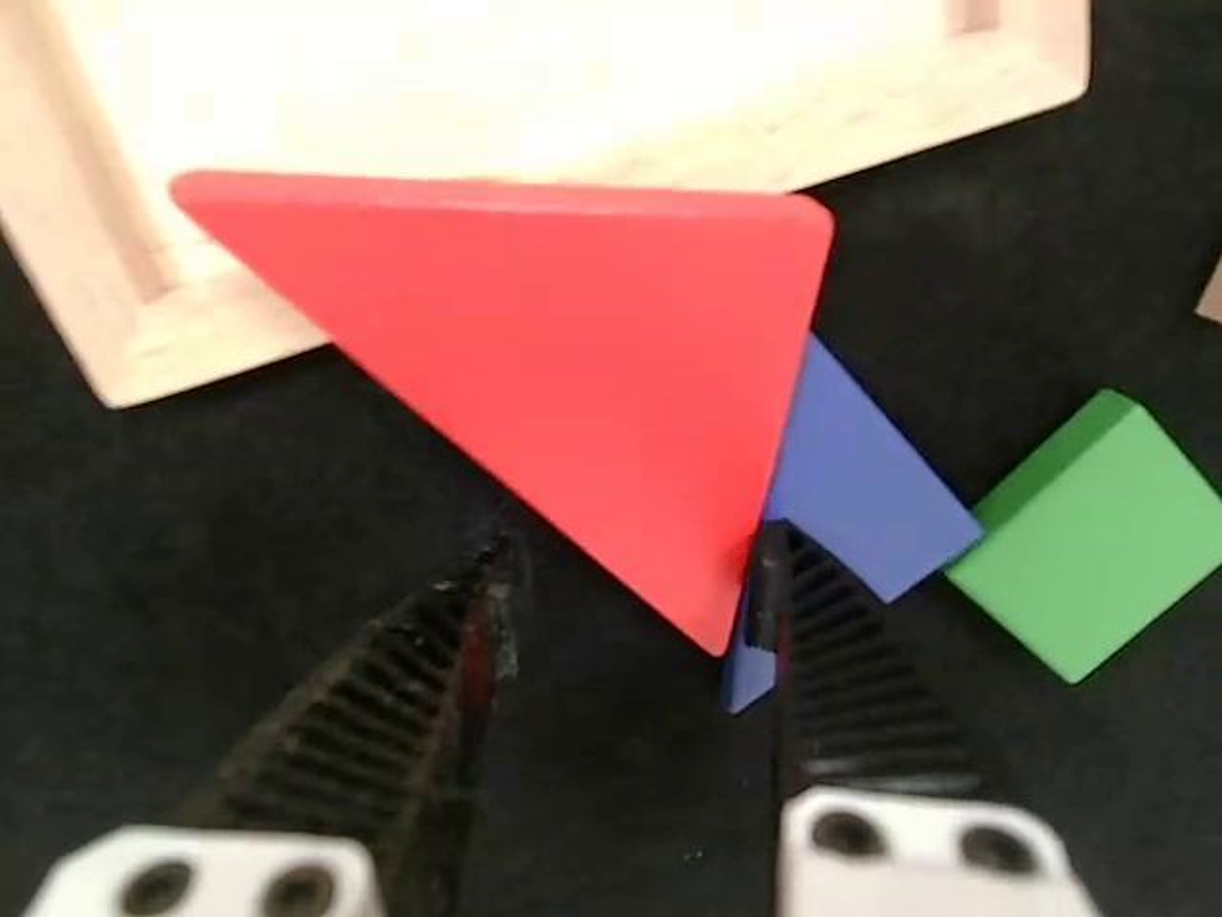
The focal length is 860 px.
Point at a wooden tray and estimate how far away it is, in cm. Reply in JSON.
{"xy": [128, 94], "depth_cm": 9.6}
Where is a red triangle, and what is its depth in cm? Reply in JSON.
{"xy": [600, 339], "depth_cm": 9.8}
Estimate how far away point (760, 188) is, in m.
0.11
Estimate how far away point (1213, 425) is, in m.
0.14
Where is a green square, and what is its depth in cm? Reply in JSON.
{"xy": [1104, 524], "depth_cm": 13.1}
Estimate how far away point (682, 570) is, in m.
0.12
